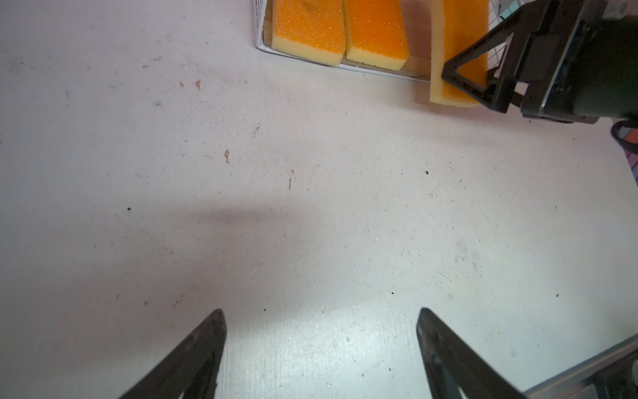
Looking through the camera, the spot at pixel (528, 135) is about 35 centimetres away.
The estimated depth of the spot at pixel (307, 157) from the camera is 21 centimetres.
Measured point to point, the spot at pixel (323, 336) and the spot at pixel (220, 129) are 18 centimetres apart.
Relative to the camera, the spot at pixel (279, 169) sits at a depth of 20 centimetres.
The distance from the camera to the spot at pixel (220, 129) is 19 centimetres.
The distance between the lens and the spot at pixel (323, 336) is 18 centimetres.
